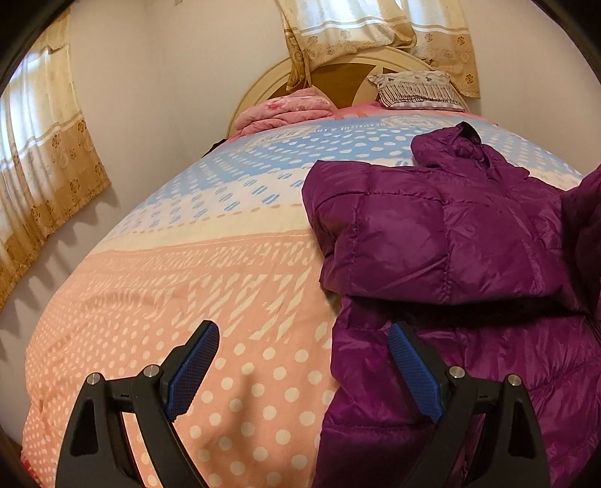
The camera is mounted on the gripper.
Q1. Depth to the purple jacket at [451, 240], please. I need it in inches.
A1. Roughly 4.5in

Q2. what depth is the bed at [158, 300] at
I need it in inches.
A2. Roughly 9.0in

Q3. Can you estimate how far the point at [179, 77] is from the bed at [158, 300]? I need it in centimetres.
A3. Roughly 227.5cm

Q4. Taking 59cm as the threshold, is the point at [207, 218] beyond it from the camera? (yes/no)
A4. No

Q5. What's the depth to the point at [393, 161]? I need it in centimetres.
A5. Roughly 38.9cm

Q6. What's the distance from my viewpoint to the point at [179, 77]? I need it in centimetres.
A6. Roughly 139.9cm

